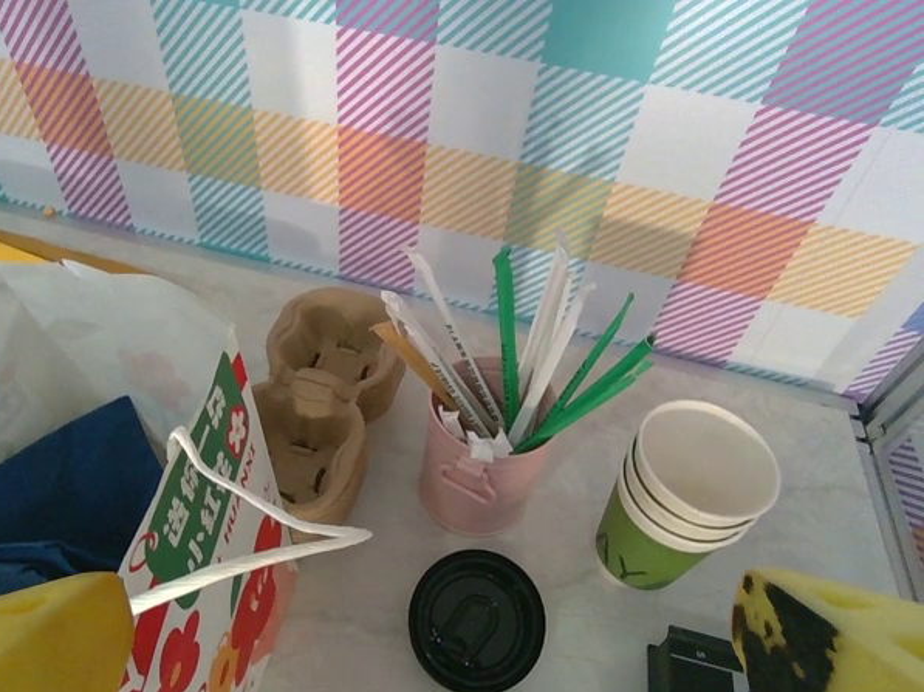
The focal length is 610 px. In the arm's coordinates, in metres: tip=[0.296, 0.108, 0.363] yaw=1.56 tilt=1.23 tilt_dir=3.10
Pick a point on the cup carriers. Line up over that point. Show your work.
Cup carriers: pixel (328, 395)
Where the gripper would land: below the image
Error right in the image ≈ -0.049 m
Error up in the image ≈ 0.268 m
Image right, in the arm's axes = (cos(yaw), sin(yaw)) = (cos(1.56), sin(1.56)) = (0.011, 1.000)
Image up, in the arm's axes = (-sin(yaw), cos(yaw)) = (-1.000, 0.011)
Move = error right × image right + error up × image up = -0.049 × (0.011, 1.000) + 0.268 × (-1.000, 0.011) = (-0.269, -0.046) m
Goal = tip + move = (0.296, 0.108) + (-0.269, -0.046) = (0.027, 0.062) m
Distance to move = √((-0.269)² + (-0.046)²) = 0.273 m
Lined up before moving (within 0.02 m)? 0.273 ≥ 0.02, so no
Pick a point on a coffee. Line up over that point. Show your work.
Coffee: pixel (475, 620)
Where the gripper would land: below the image
Error right in the image ≈ 0.065 m
Error up in the image ≈ 0.129 m
Image right, in the arm's axes = (cos(yaw), sin(yaw)) = (cos(1.56), sin(1.56)) = (0.011, 1.000)
Image up, in the arm's axes = (-sin(yaw), cos(yaw)) = (-1.000, 0.011)
Move = error right × image right + error up × image up = 0.065 × (0.011, 1.000) + 0.129 × (-1.000, 0.011) = (-0.128, 0.066) m
Goal = tip + move = (0.296, 0.108) + (-0.128, 0.066) = (0.168, 0.174) m
Distance to move = √((-0.128)² + 0.066²) = 0.144 m
Lined up before moving (within 0.02 m)? 0.144 ≥ 0.02, so no
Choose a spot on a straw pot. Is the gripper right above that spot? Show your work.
Straw pot: pixel (479, 483)
Where the gripper would land: below the image
Error right in the image ≈ 0.062 m
Error up in the image ≈ 0.200 m
Image right, in the arm's axes = (cos(yaw), sin(yaw)) = (cos(1.56), sin(1.56)) = (0.011, 1.000)
Image up, in the arm's axes = (-sin(yaw), cos(yaw)) = (-1.000, 0.011)
Move = error right × image right + error up × image up = 0.062 × (0.011, 1.000) + 0.200 × (-1.000, 0.011) = (-0.199, 0.064) m
Goal = tip + move = (0.296, 0.108) + (-0.199, 0.064) = (0.097, 0.172) m
Distance to move = √((-0.199)² + 0.064²) = 0.209 m
Lined up (within 0.02 m)? 0.209 ≥ 0.02, so no
